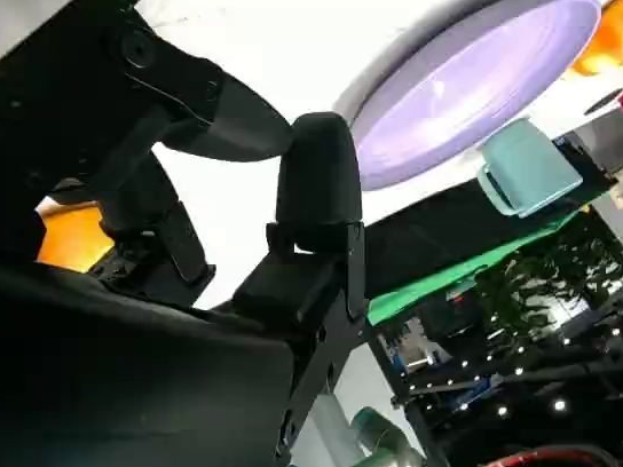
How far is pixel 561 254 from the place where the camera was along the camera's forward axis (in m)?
3.911

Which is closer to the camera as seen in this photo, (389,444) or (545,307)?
(389,444)

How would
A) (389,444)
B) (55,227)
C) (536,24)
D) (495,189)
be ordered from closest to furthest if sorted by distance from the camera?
(55,227)
(536,24)
(495,189)
(389,444)

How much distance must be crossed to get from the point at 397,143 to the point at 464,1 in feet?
0.454

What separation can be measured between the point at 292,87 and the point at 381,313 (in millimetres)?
791

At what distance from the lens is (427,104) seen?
1.112 ft

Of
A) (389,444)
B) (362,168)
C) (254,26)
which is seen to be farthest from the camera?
(389,444)

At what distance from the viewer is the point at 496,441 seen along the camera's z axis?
490.2 cm

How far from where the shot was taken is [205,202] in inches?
12.04

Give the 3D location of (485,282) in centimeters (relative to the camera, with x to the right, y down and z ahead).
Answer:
(158.9, 44.7, 415.4)

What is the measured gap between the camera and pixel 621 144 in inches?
71.28

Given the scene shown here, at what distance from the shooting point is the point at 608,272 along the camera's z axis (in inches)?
152.02

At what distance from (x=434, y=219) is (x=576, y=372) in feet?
14.413

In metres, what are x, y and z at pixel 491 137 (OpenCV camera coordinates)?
(0.211, -0.112, 0.528)

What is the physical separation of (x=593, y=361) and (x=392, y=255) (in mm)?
4415

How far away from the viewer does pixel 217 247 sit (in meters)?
0.395

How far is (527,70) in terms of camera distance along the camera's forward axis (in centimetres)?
35.3

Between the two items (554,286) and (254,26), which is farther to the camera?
(554,286)

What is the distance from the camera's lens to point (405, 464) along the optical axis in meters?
1.318

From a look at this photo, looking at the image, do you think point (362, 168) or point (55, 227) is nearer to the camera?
point (55, 227)

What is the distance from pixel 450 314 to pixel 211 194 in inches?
117.19

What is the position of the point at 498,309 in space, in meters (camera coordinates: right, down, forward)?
(1.675, 0.684, 4.056)

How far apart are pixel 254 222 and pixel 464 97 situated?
19.8cm
